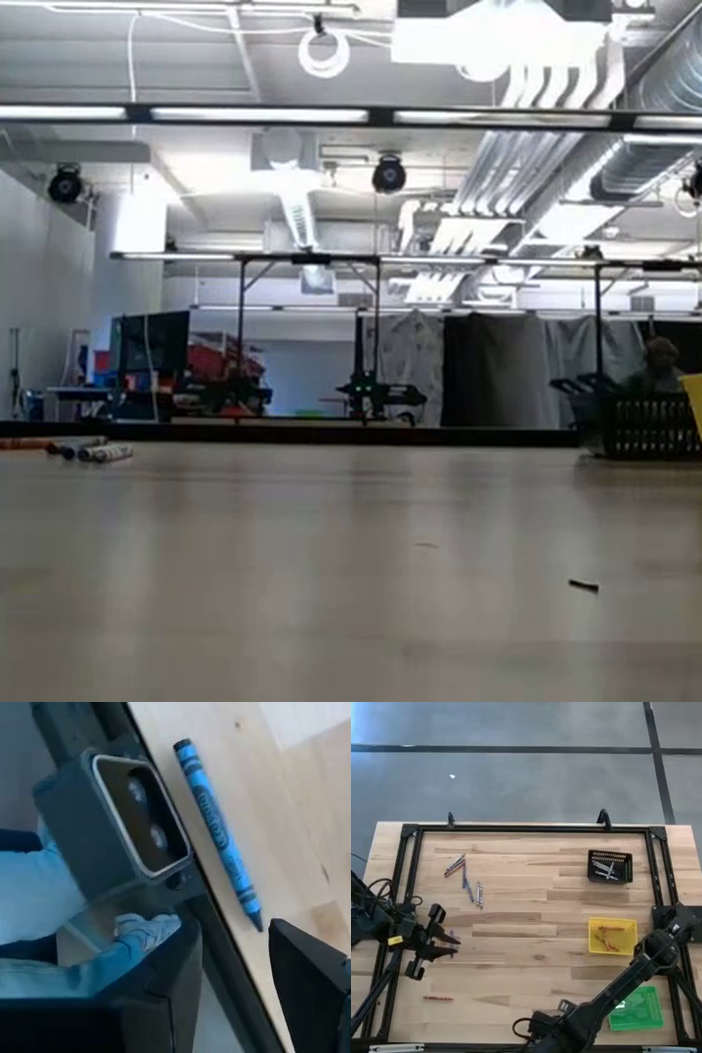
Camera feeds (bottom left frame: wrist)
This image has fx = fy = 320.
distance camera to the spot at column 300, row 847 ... 13.6 cm.
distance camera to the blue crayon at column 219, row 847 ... 14.0 cm.
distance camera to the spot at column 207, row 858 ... 15.0 cm.
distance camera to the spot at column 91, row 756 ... 10.3 cm.
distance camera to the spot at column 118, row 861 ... 10.4 cm.
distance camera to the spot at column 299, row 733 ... 12.5 cm.
